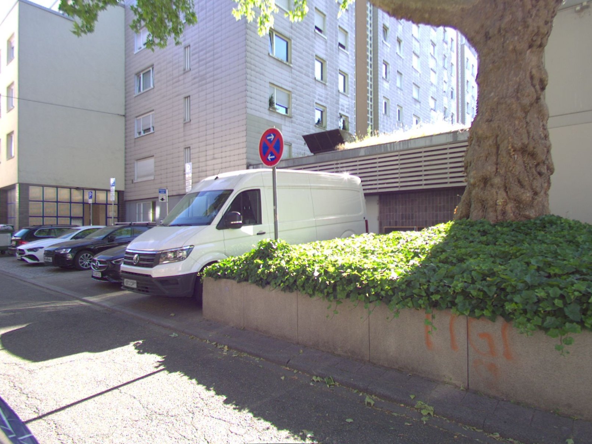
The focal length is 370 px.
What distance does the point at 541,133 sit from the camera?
20.7 feet

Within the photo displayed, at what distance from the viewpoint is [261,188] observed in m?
7.54

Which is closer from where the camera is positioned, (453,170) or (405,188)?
(453,170)

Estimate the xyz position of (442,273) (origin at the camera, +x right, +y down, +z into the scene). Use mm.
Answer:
(1575, 540, 4001)

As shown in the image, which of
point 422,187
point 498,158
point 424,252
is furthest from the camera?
point 422,187

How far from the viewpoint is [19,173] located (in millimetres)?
20250

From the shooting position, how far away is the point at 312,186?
8836 mm

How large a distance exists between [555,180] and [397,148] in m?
6.35

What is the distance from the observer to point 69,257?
1160 centimetres

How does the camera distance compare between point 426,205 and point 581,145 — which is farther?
point 426,205

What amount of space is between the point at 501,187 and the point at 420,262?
2.96 meters

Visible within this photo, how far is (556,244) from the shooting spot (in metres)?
4.18

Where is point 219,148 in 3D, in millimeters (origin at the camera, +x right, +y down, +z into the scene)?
(-3803, -3547, 18386)

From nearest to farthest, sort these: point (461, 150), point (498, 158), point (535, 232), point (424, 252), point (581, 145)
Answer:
point (424, 252), point (535, 232), point (498, 158), point (581, 145), point (461, 150)

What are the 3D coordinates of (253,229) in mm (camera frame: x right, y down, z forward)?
(-841, 139, 7229)

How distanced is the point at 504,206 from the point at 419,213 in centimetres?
674

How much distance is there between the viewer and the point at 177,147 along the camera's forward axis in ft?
68.2

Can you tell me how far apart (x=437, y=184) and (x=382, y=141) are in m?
2.77

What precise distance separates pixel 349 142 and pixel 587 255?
11915mm

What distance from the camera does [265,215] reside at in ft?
24.6

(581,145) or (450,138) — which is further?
(450,138)

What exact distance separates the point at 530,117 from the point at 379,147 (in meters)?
6.82

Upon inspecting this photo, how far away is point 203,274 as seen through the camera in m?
6.29
